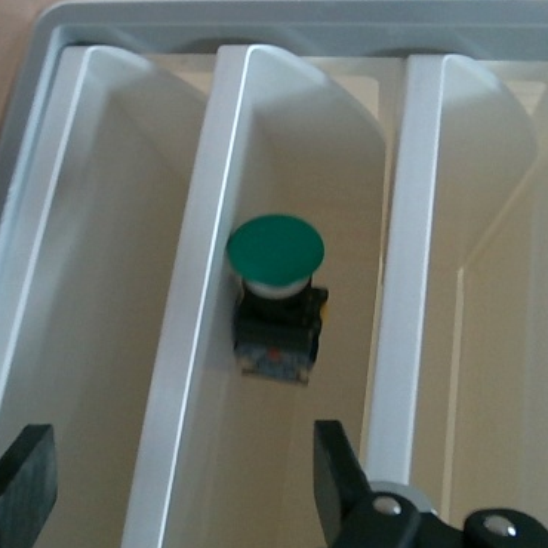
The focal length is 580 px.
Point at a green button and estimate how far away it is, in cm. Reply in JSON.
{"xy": [274, 251], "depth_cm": 21.9}
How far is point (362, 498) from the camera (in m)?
0.115
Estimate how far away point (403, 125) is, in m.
0.192
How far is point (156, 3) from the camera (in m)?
0.219
